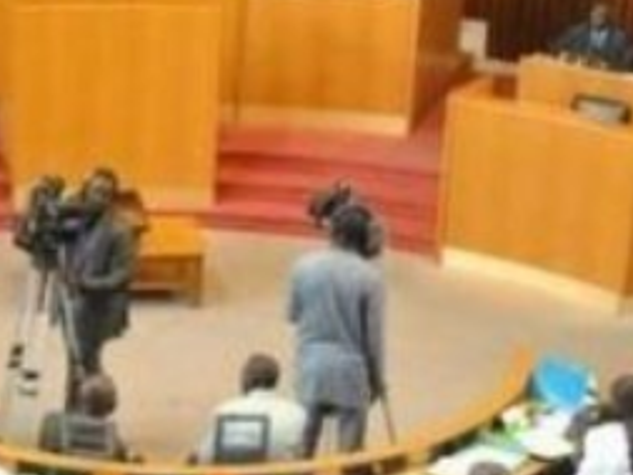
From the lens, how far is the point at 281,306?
12802 mm

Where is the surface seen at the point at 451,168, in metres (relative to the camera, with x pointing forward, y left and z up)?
(13.49, -0.79, 0.40)

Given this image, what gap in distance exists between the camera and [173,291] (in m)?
12.8

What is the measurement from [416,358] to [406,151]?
9.57 ft

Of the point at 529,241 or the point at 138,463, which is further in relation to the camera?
the point at 529,241

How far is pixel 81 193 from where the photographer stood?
34.9ft

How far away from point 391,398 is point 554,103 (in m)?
3.27

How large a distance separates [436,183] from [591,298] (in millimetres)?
1751

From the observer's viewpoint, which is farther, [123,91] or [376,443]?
[123,91]

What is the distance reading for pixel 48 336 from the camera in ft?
39.8

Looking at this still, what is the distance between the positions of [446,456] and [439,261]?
4491 millimetres

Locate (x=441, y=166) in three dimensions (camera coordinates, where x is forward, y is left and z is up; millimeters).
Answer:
(13944, -756, 433)

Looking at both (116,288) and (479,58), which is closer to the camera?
(116,288)

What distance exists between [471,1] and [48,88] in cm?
450

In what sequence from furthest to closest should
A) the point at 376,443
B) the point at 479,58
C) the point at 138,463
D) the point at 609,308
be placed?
the point at 479,58 > the point at 609,308 > the point at 376,443 > the point at 138,463

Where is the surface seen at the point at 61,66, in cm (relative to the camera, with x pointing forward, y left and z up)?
(1346, 152, 103)

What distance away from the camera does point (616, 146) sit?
12.7m

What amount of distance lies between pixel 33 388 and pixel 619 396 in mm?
3441

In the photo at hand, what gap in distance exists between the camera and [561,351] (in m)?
12.4

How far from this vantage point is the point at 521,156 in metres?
13.1

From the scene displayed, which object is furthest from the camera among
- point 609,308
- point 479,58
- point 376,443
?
point 479,58

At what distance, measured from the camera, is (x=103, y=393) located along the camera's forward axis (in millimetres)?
8992

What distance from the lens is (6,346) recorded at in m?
12.0
